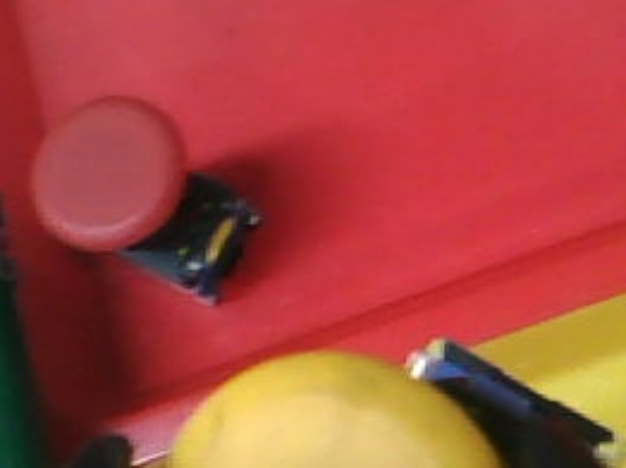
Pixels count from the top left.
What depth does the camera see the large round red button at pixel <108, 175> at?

approximately 280 mm

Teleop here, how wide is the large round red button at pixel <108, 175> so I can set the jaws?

approximately 37 mm

